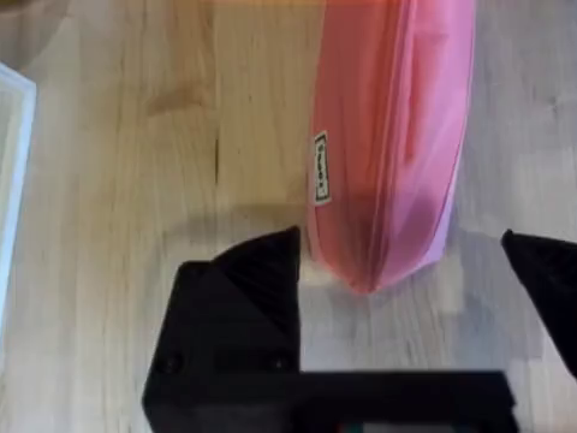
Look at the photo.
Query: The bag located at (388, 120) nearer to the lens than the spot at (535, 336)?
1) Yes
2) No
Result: 1
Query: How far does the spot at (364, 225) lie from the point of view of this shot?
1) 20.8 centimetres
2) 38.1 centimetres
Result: 1
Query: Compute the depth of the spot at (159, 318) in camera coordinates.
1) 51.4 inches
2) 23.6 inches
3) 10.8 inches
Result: 3
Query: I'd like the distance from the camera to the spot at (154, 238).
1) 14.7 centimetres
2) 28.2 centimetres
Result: 2
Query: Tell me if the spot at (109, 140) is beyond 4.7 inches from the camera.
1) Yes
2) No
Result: 1
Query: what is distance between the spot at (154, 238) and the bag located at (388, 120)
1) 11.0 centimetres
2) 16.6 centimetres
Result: 2
